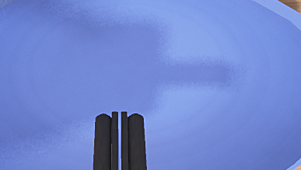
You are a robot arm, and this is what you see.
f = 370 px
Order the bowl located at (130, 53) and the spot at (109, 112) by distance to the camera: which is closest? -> The bowl located at (130, 53).
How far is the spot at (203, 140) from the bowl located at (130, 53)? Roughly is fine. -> 64 millimetres.
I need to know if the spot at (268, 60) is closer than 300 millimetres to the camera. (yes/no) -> Yes.
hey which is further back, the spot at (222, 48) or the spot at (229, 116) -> The spot at (229, 116).
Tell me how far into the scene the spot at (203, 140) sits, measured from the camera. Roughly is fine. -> 185 millimetres.
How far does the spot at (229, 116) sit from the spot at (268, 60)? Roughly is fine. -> 41 millimetres.
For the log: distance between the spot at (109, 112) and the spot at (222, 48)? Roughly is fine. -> 62 millimetres.
